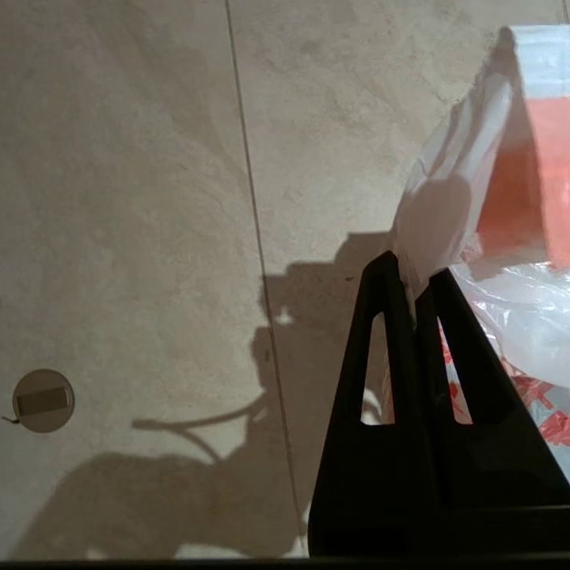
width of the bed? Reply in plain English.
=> I don't see a bed.
